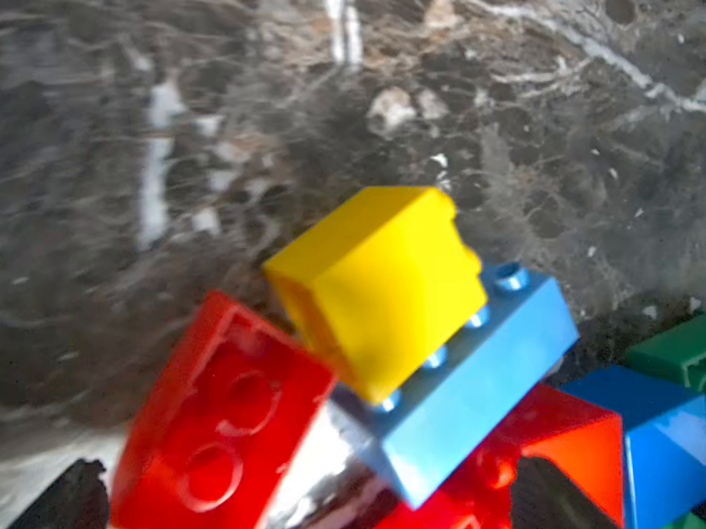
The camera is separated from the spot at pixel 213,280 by 5.2 inches.
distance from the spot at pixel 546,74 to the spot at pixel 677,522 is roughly 5.6 inches
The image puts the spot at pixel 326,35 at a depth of 5.5 inches.
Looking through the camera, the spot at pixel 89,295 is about 4.7 inches away.
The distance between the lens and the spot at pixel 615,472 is 6.6 inches.
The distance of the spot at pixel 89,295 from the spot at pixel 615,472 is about 6.0 inches.
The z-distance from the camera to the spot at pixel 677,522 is 7.4 inches.
